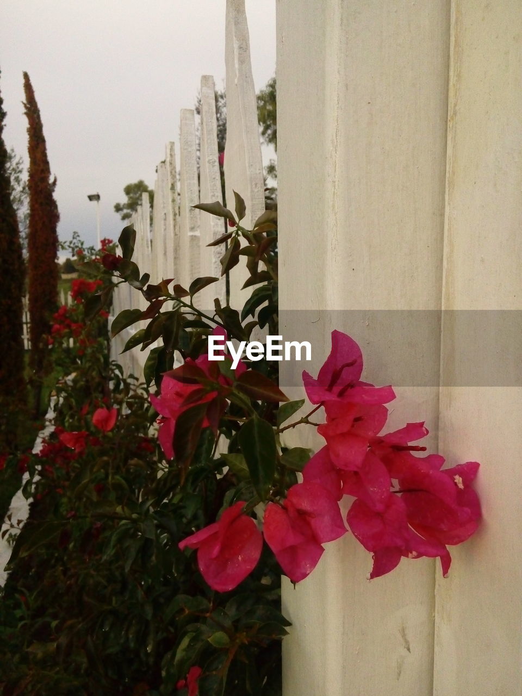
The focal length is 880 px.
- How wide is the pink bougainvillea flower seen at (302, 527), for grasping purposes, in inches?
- Approx. 1.6 in
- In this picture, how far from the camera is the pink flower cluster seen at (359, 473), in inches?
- Approx. 18.1 in
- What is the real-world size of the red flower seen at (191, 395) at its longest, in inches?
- Approx. 2.7 in
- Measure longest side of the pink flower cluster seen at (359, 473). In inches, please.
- Approx. 6.5 in
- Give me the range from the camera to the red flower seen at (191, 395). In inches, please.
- Approx. 17.8 in
